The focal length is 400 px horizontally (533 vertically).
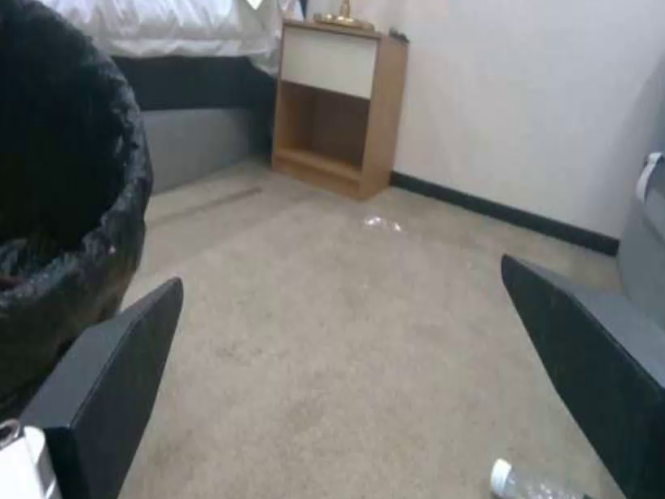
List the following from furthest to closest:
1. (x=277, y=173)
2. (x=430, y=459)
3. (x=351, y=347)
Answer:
(x=277, y=173), (x=351, y=347), (x=430, y=459)

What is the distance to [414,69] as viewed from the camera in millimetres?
1599

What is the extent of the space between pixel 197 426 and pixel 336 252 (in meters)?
0.59

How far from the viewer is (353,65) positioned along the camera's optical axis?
4.448ft

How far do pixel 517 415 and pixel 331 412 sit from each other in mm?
303

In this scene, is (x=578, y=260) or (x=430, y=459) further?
(x=578, y=260)

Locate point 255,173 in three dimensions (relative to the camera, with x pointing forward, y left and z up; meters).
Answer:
(1.514, 0.297, 0.218)

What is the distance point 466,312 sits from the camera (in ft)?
2.99

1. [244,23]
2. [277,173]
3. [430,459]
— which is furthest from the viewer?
[277,173]

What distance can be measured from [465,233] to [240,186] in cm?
77.2

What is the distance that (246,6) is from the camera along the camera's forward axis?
124.5 centimetres

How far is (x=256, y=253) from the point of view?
96.9 cm

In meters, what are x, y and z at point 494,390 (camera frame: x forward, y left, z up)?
(0.699, -0.274, -0.179)

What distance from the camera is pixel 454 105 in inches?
61.31

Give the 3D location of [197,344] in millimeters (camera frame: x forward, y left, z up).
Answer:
(650, 222, -117)

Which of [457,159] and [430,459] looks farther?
[457,159]

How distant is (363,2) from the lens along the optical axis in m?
1.63

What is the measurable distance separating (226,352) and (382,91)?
3.316ft

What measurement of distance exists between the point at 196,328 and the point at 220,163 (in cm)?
87.2

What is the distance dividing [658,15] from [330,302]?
1.24 m

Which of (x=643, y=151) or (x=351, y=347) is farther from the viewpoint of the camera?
(x=643, y=151)

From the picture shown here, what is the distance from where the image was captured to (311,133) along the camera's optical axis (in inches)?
69.97

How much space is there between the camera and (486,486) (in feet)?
1.74
